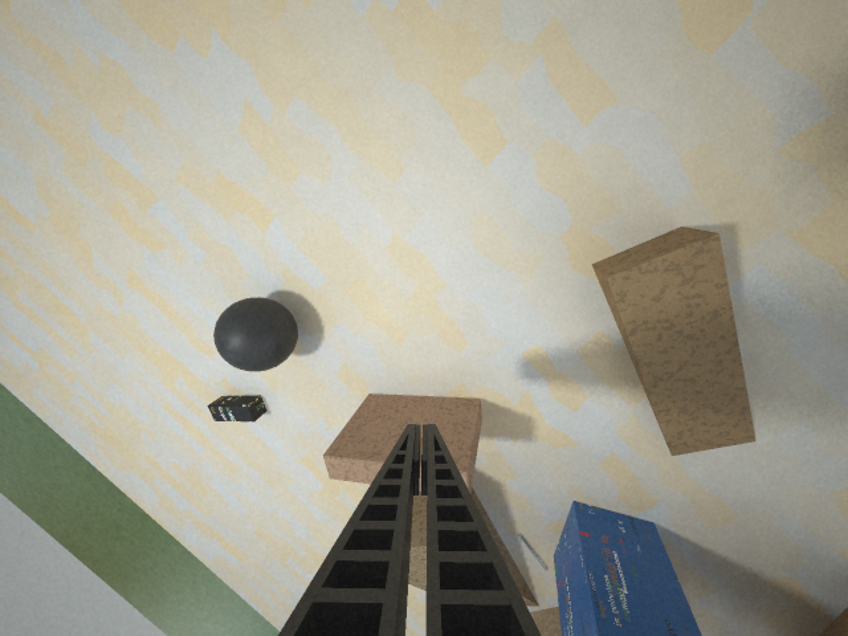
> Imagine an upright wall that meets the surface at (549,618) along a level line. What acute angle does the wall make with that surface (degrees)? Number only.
0
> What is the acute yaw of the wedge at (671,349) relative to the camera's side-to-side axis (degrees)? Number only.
61
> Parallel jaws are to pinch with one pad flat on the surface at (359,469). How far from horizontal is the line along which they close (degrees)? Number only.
90
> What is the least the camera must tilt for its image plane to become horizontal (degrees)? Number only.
26
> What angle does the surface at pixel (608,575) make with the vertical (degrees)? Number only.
0
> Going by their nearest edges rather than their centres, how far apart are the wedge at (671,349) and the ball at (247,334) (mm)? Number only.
208
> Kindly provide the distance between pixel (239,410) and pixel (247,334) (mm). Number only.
123
